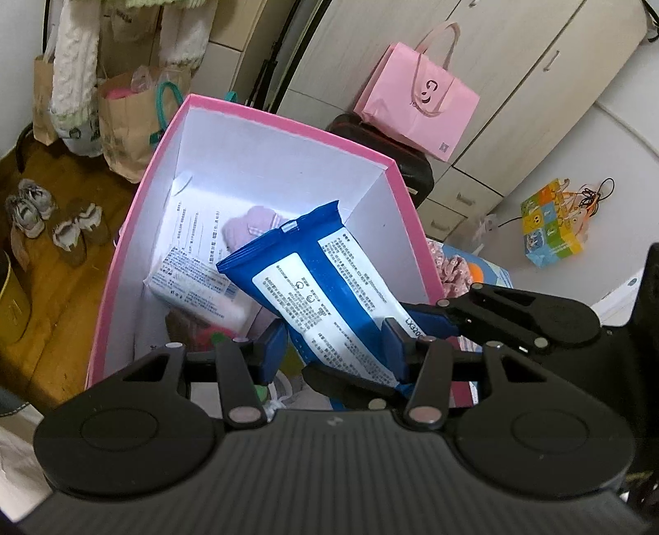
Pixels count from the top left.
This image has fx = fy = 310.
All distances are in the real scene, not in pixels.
Compute the norm of the vector from the spot at pixel (480, 58) to the spot at pixel (380, 21).
=> Roughly 0.339 metres in a straight line.
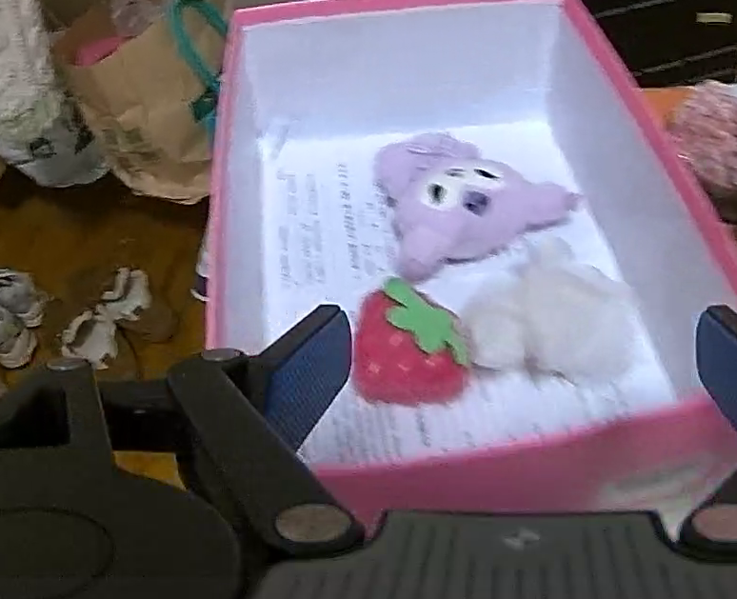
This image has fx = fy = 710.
Compute the norm of the vector from the spot at pixel (447, 343) to the spot at pixel (446, 294).
=> Roughly 0.063 metres in a straight line.
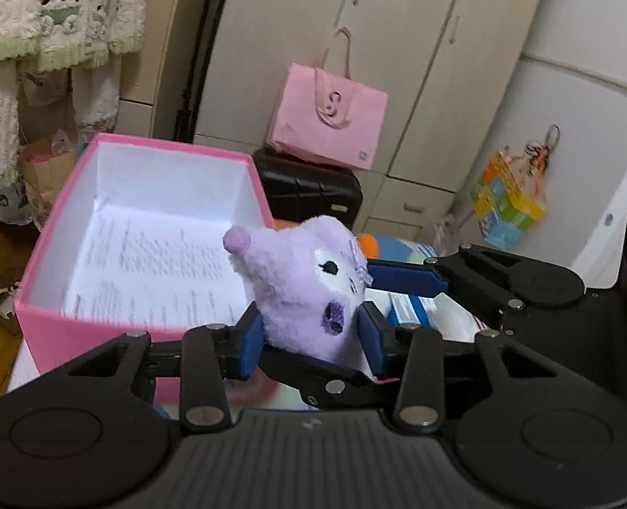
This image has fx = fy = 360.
Compute the norm of the vector from the spot at pixel (611, 137) to the spot at pixel (511, 296).
=> Roughly 0.929 metres in a straight line.
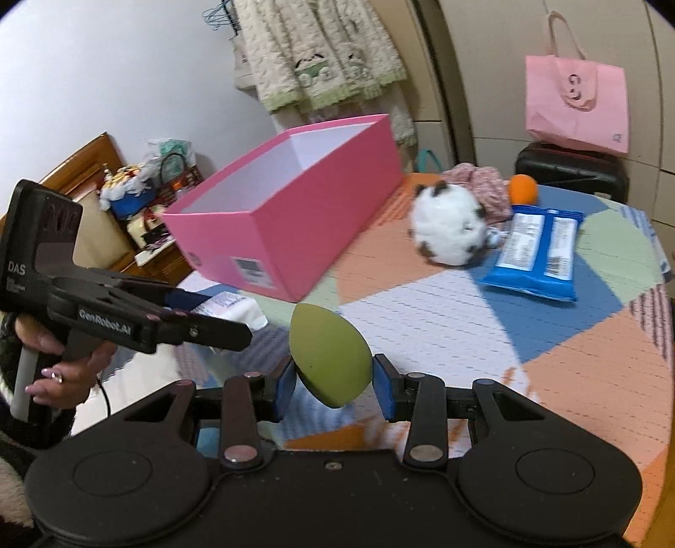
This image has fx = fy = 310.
Compute the norm of the vector from the spot at pixel (171, 377) to the spot at pixel (167, 184).
=> Roughly 0.912 metres in a straight line.
